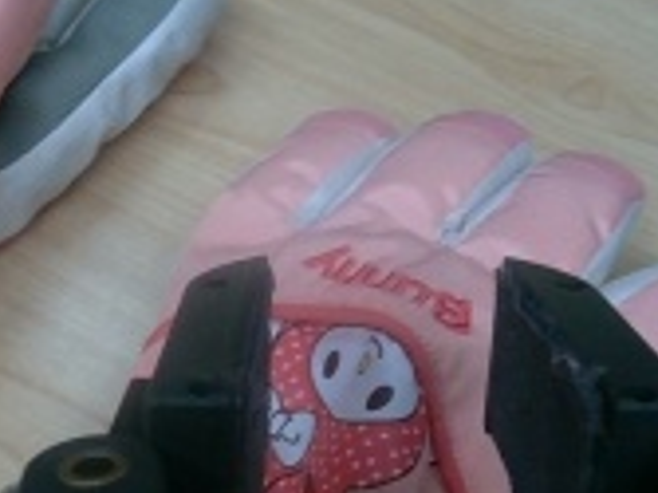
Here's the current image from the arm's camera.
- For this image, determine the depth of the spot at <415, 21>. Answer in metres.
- 0.260 meters
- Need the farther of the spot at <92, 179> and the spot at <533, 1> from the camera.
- The spot at <533, 1>
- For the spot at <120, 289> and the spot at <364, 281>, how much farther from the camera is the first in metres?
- 0.035 meters
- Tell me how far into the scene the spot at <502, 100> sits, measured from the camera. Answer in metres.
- 0.247 meters
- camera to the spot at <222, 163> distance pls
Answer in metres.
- 0.220 meters
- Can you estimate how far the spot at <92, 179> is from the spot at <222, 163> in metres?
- 0.033 meters
